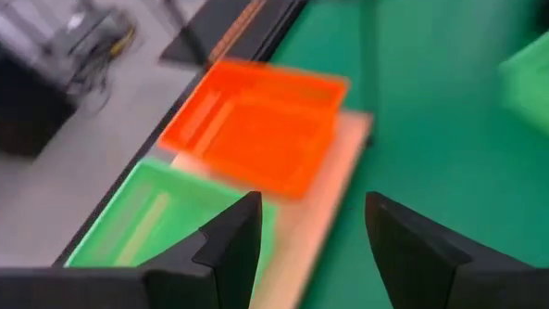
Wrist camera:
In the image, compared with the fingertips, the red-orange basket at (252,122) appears higher.
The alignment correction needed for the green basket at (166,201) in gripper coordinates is 133 millimeters to the left and 91 millimeters down.
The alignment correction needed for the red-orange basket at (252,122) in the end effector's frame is 50 millimeters to the left and 24 millimeters down.
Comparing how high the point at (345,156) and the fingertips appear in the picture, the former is higher.
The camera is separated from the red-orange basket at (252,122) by 337 millimeters.
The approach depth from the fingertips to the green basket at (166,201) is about 173 millimeters.
